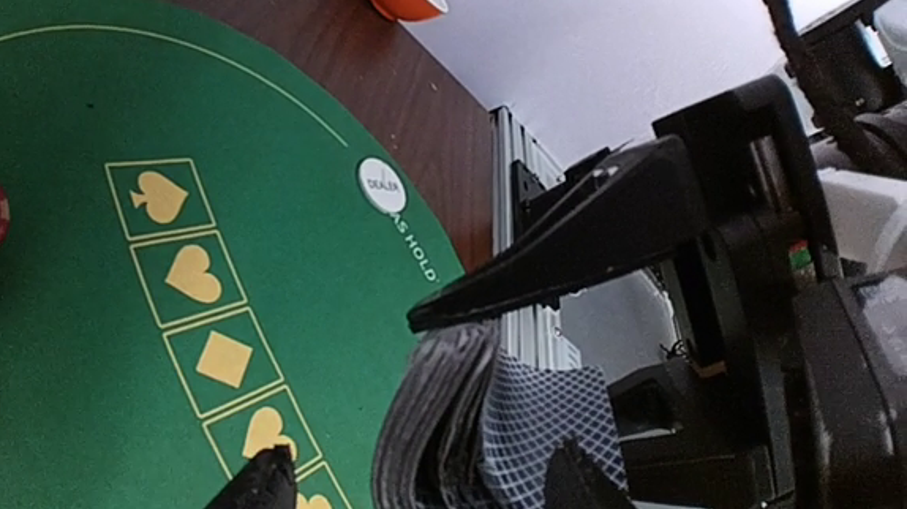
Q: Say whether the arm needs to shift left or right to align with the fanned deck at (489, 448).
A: right
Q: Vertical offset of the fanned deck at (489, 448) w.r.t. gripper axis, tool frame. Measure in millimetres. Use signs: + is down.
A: -9
